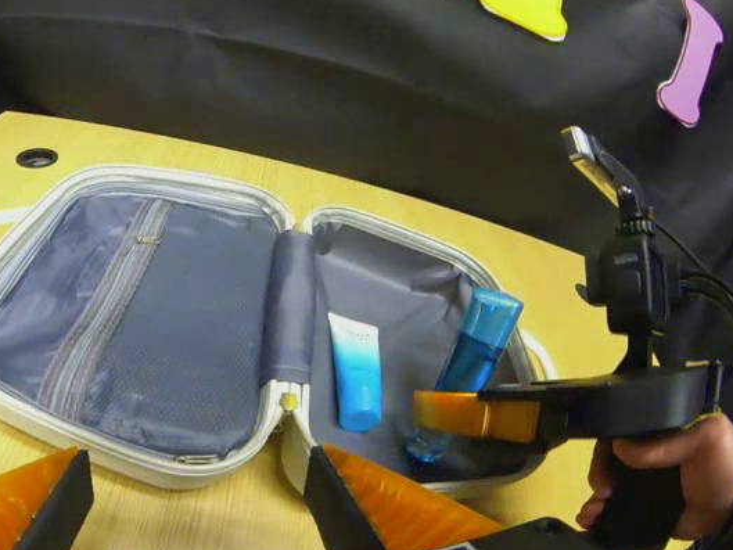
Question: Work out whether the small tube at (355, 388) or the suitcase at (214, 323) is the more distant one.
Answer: the small tube

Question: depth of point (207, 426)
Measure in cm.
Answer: 20.7 cm

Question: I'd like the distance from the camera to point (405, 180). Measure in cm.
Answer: 65.4 cm

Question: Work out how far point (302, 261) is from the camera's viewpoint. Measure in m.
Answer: 0.326 m

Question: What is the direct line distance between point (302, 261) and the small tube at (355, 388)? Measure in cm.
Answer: 11.4 cm

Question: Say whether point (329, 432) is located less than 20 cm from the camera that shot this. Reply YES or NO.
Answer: NO

